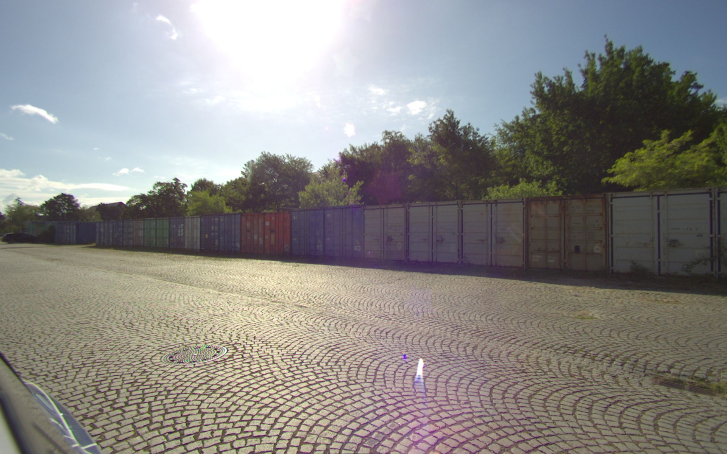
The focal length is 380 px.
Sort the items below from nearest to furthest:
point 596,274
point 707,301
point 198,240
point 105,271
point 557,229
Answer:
point 707,301, point 596,274, point 557,229, point 105,271, point 198,240

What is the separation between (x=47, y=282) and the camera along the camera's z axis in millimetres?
11212

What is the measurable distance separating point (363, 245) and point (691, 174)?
1337cm

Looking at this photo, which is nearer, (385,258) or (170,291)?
(170,291)

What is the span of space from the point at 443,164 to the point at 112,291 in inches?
1061

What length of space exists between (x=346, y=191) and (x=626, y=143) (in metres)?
20.8

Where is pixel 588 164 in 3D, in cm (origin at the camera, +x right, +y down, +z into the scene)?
(1677, -434, 2747)

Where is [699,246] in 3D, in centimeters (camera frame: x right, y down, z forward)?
(938, 57, 1039)

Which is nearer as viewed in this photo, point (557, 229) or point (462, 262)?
point (557, 229)

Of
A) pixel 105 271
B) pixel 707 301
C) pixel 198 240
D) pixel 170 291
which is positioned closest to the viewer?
pixel 707 301

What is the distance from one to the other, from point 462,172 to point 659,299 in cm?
2725

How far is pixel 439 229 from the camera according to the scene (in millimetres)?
15334

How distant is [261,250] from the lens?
22.7 meters

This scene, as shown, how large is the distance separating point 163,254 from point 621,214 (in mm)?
25948

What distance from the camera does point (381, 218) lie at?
17.2 meters

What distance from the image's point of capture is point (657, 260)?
10932mm

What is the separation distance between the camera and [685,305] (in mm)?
7438

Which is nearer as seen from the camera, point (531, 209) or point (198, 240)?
point (531, 209)

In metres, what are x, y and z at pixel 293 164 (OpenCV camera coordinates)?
(-10.02, -9.29, 58.80)

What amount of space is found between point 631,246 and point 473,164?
2152 centimetres

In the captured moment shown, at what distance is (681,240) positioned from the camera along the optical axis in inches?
416

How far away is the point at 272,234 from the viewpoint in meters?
22.1

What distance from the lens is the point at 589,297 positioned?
843 centimetres
